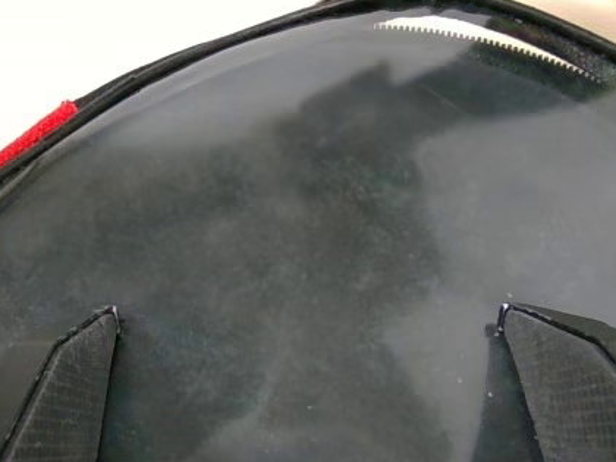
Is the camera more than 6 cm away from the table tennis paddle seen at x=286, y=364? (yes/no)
yes

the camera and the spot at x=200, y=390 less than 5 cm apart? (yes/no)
no

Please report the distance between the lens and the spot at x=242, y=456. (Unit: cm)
Roughly 9.2 cm.

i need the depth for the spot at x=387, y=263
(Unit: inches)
Estimated at 4.5 in.

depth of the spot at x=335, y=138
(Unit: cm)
Around 12.8 cm.

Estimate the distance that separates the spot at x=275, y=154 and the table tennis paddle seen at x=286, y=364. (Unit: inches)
About 1.8 in.

